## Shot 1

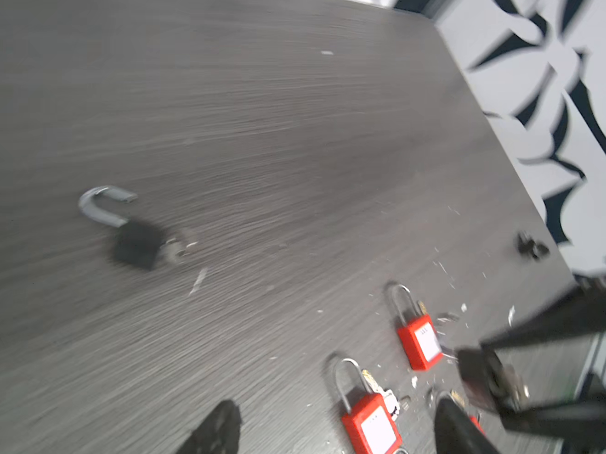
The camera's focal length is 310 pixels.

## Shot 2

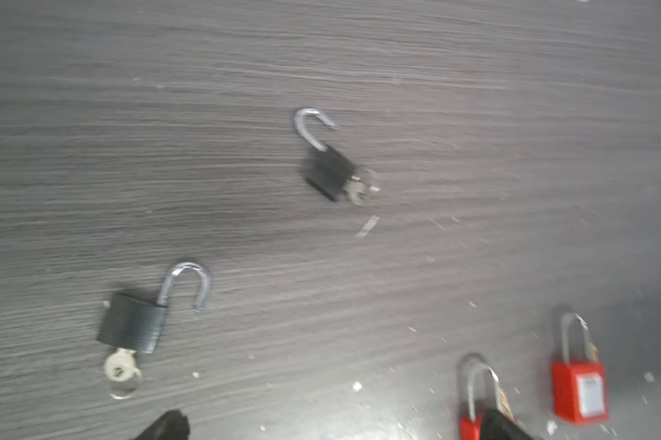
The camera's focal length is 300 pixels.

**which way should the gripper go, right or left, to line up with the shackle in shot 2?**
left

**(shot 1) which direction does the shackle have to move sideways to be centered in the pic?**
left

